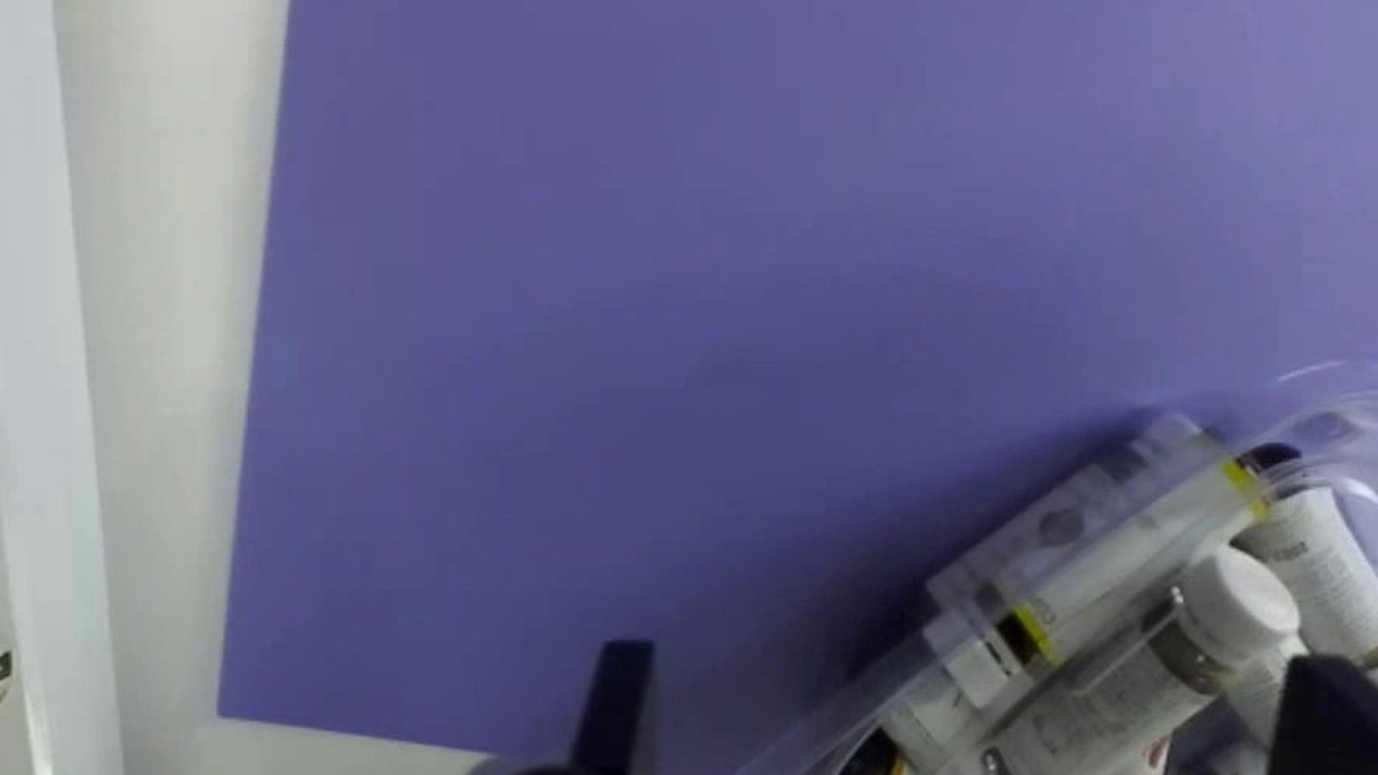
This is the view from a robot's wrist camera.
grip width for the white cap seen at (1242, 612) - 2 cm
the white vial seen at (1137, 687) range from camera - 25 cm
